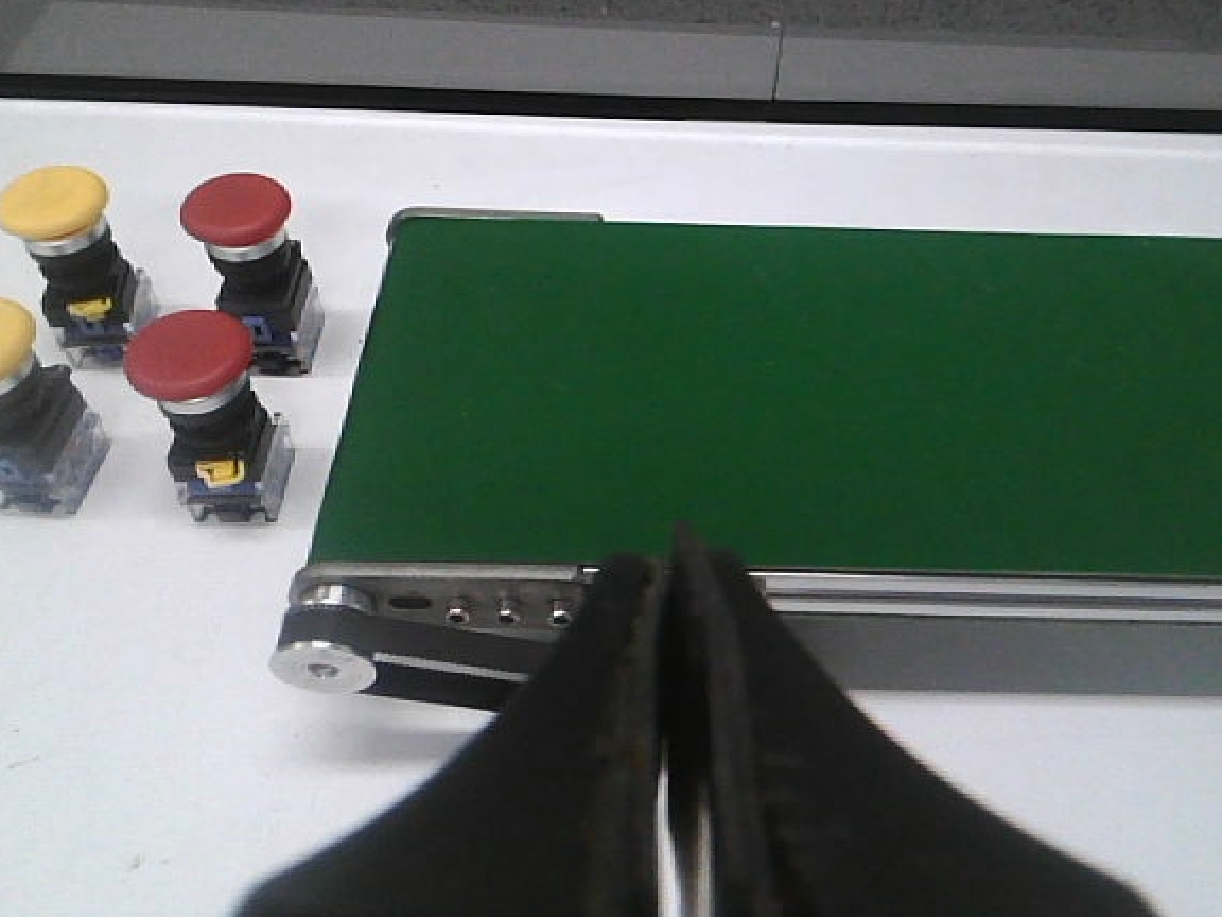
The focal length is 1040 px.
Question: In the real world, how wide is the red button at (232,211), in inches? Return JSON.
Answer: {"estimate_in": 1.5}

